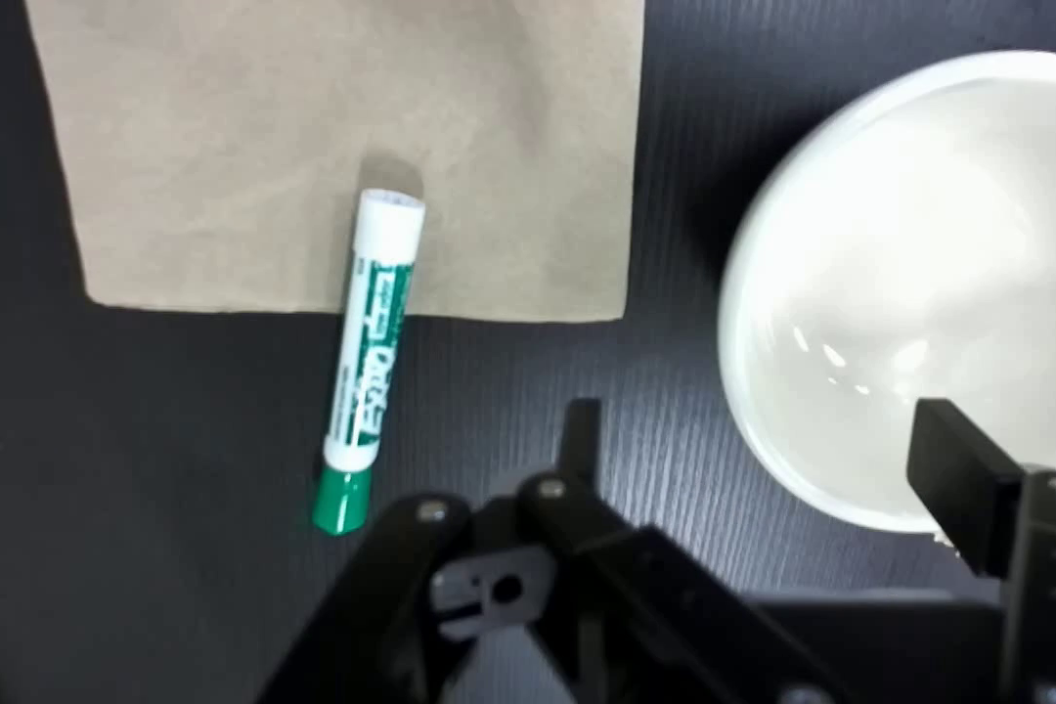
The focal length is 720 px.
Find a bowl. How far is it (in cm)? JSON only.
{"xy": [971, 265], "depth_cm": 24.2}
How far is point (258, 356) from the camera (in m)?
0.236
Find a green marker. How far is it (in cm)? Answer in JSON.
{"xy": [393, 211], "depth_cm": 20.4}
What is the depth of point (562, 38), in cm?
20.6
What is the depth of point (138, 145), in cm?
20.9
